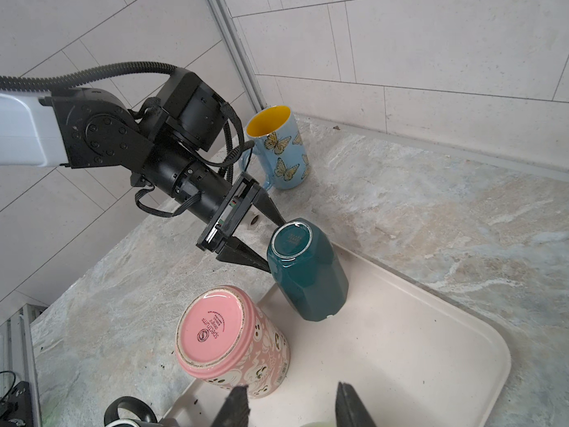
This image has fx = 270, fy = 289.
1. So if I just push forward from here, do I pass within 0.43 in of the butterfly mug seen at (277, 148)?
No.
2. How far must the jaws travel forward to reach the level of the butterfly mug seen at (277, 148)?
I'd say 0.416 m.
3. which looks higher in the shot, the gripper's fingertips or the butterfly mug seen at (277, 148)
The butterfly mug seen at (277, 148) is higher in the shot.
